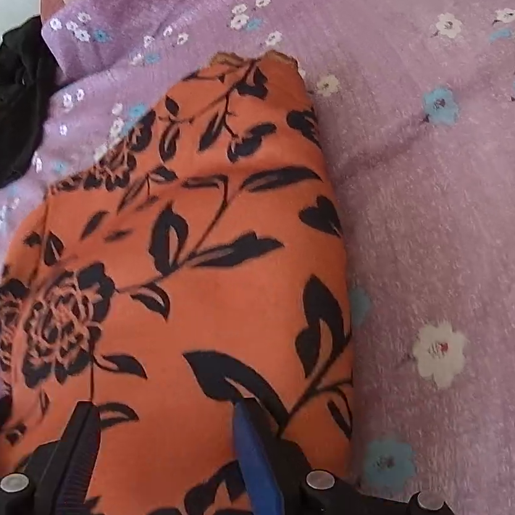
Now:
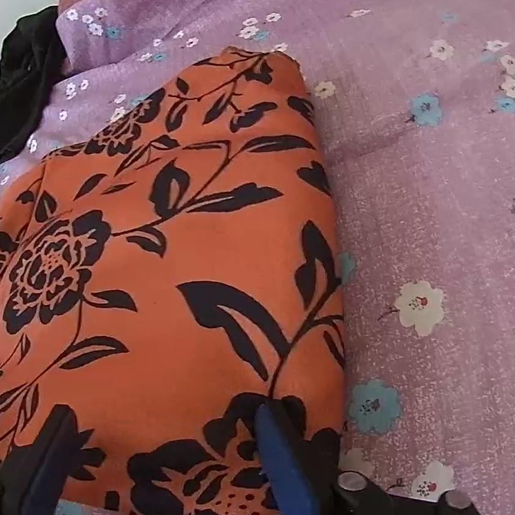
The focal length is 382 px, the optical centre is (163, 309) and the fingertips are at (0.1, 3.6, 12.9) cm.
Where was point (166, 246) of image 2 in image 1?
[170, 306]
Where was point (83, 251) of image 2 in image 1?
[91, 306]
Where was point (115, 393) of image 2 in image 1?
[128, 459]
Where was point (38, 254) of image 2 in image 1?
[48, 307]
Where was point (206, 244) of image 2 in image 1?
[208, 307]
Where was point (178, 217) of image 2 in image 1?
[179, 273]
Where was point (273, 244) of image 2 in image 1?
[275, 306]
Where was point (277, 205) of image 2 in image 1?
[278, 259]
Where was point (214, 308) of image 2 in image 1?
[218, 380]
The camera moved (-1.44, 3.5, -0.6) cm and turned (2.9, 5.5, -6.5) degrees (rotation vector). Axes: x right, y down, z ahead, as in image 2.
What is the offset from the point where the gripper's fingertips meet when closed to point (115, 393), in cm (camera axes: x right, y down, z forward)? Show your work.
Match in image 1: (128, 459)
Lens distortion: too large to triangulate
Depth ≈ 13.2 cm
Right of the camera = (x - centre x) · depth / focal length = (115 - 163) · 13.2 / 382 = -1.7 cm
Down from the camera = (y - centre y) · depth / focal length = (393 - 309) · 13.2 / 382 = 2.9 cm
Offset = (right, down, depth) - fingertips = (-1.7, 2.9, 13.2) - (0.1, 3.6, 12.9) = (-1.8, -0.7, 0.3) cm
Would closing now pinch that exact spot? yes
